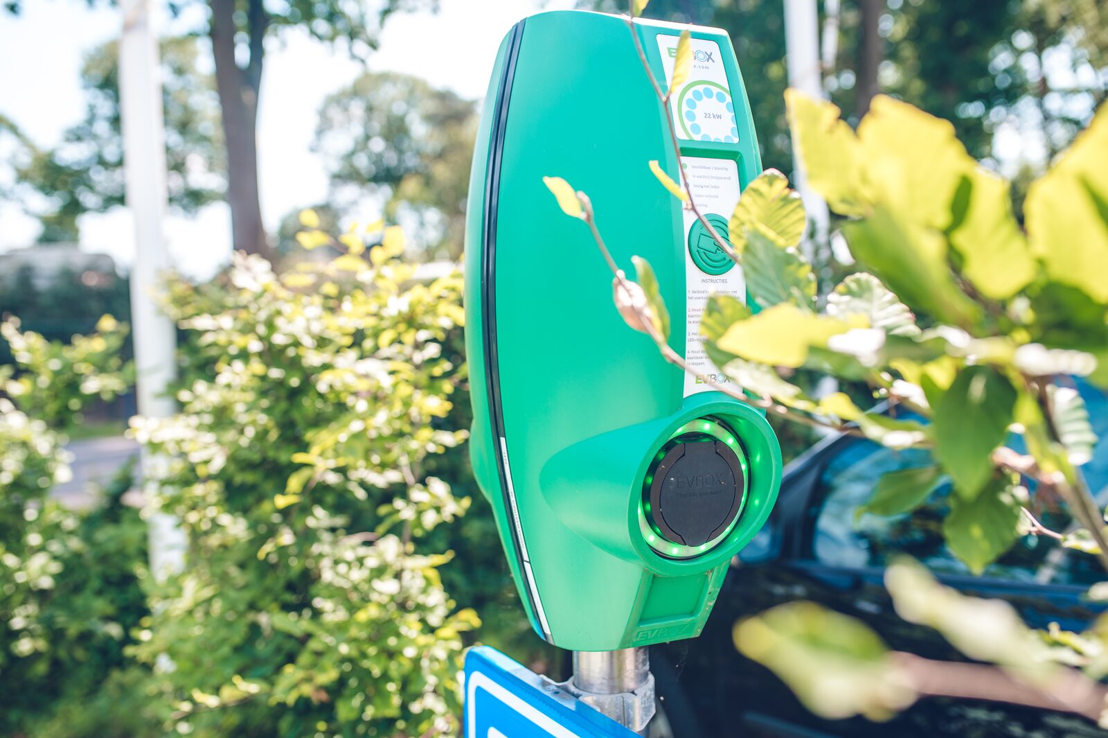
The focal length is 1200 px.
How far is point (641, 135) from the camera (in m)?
1.119
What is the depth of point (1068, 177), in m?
0.564
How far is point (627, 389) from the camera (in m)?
1.098
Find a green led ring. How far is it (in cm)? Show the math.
Pixel: (648, 480)
Endpoints: (663, 555), (718, 420)
Size in pixels = sqrt((718 - 663)^2 + (555 - 420)^2) = 146 px
True size: about 13.2 cm
Distance from the camera = focal length * true size / size in pixels = 1200 * 13.2 / 146 = 108.5 cm
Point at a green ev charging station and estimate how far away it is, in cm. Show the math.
Pixel: (568, 357)
Endpoints: (594, 16), (620, 645)
Size in pixels = sqrt((620 - 594)^2 + (645 - 16)^2) = 630 px
True size: about 59.4 cm
Distance from the camera = focal length * true size / size in pixels = 1200 * 59.4 / 630 = 113.1 cm
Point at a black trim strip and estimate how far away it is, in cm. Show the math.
Pixel: (490, 303)
Endpoints: (512, 29), (548, 641)
Size in pixels = sqrt((548 - 512)^2 + (641 - 29)^2) = 613 px
True size: about 60.5 cm
Distance from the camera = focal length * true size / size in pixels = 1200 * 60.5 / 613 = 118.4 cm
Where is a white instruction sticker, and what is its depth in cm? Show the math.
Pixel: (708, 258)
Endpoints: (699, 391), (712, 159)
Size in pixels = sqrt((712 - 699)^2 + (391 - 159)^2) = 232 px
True size: about 22.1 cm
Distance from the camera = focal length * true size / size in pixels = 1200 * 22.1 / 232 = 114.3 cm
